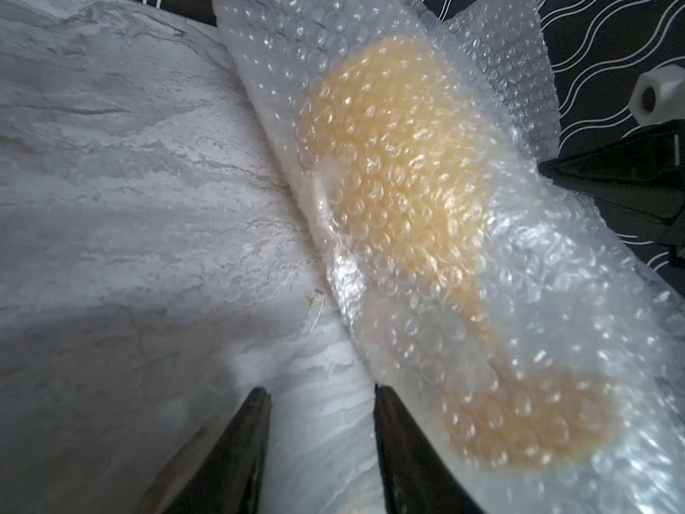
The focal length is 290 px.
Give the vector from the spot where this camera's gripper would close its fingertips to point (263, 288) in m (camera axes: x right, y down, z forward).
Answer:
(-0.028, -0.034, 0.025)

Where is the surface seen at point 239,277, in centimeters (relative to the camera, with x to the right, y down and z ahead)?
(-4.3, 0.8, 11.8)

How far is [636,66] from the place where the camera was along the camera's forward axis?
325mm

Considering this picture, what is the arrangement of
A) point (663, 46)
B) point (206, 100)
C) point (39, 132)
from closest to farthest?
point (39, 132) → point (206, 100) → point (663, 46)

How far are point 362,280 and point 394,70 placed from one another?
8.9 cm

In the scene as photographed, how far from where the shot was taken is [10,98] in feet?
0.305

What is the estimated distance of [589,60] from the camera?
1.146 ft

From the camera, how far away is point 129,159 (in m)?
0.110

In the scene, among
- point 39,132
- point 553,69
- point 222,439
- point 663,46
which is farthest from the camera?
point 553,69

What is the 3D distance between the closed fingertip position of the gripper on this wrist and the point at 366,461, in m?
0.039

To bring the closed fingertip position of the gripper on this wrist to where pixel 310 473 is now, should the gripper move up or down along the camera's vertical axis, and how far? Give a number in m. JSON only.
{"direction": "down", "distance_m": 0.025}

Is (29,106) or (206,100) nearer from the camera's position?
(29,106)

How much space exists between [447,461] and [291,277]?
102mm

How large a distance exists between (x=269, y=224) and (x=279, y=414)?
76 mm

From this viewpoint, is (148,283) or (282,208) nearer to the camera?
(148,283)

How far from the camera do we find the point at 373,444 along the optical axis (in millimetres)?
123

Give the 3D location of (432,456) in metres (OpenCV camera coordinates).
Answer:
(0.020, 0.043, 0.069)

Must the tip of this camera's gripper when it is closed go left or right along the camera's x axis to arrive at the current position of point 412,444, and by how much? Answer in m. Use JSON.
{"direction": "right", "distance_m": 0.022}

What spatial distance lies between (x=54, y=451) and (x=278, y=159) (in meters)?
0.129

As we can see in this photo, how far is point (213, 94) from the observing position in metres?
0.147

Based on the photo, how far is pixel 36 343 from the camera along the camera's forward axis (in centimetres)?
7.4

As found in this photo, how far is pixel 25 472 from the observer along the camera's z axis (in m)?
0.065

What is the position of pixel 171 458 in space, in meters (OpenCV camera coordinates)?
(-0.049, 0.054, 0.081)

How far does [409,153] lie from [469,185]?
2.7 cm

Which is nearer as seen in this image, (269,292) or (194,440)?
(194,440)

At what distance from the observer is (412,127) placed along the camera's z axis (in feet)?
0.404

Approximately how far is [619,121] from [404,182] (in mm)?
378
